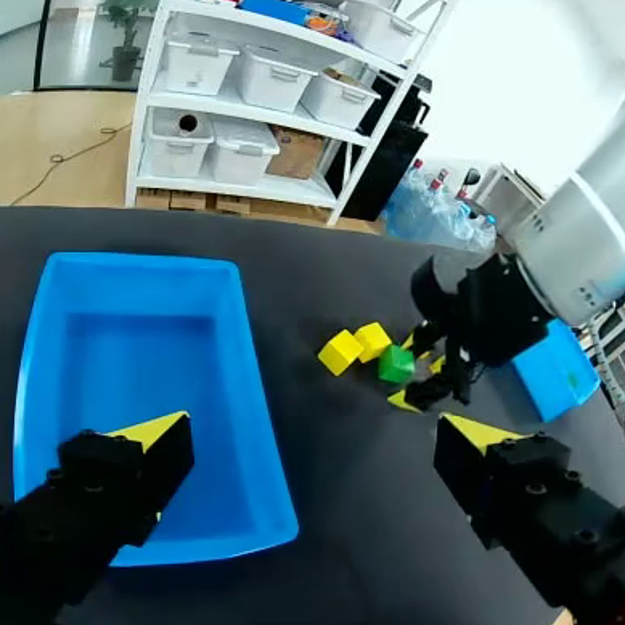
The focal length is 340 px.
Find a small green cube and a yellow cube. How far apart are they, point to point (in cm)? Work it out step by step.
Small green cube: pixel (396, 360), depth ≈ 35.5 cm
Yellow cube: pixel (341, 351), depth ≈ 33.1 cm
Offset across the image ≈ 6.4 cm
Depth offset = 35.5 − 33.1 = 2.4 cm
Total distance = √(offset across the image² + depth offset²) = √(6.4² + 2.4²) = 6.8 cm
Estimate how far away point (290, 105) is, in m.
1.31
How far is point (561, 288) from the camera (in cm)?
19.2
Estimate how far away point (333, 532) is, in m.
0.23
